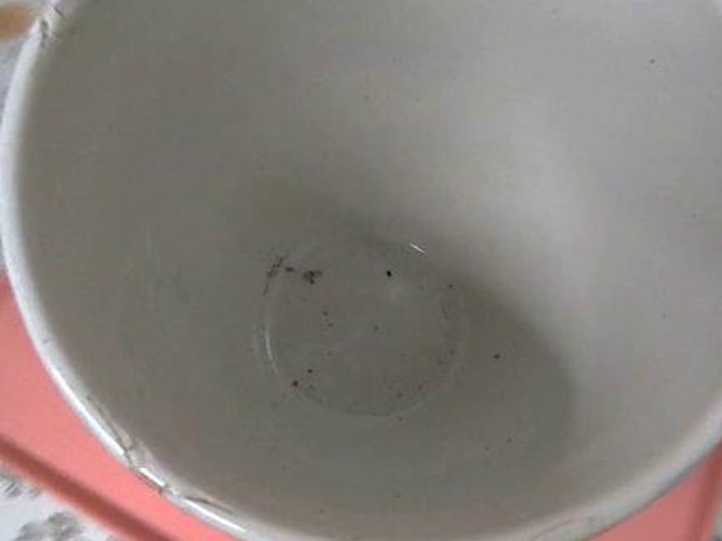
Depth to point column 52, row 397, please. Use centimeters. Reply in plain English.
The range from the camera to point column 52, row 397 is 33.9 cm.
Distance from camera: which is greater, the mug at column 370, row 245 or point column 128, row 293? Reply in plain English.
Between point column 128, row 293 and the mug at column 370, row 245, the one that lies farther from the camera is the mug at column 370, row 245.
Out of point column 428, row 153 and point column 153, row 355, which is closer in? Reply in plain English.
Of point column 428, row 153 and point column 153, row 355, nearest the camera position is point column 153, row 355.
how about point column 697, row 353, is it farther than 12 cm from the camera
no
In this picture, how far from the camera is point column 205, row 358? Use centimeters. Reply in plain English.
The range from the camera to point column 205, row 358 is 9.7 cm.
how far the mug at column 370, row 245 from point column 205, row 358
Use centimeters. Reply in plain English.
The distance separating the mug at column 370, row 245 and point column 205, row 358 is roughly 5.0 cm.
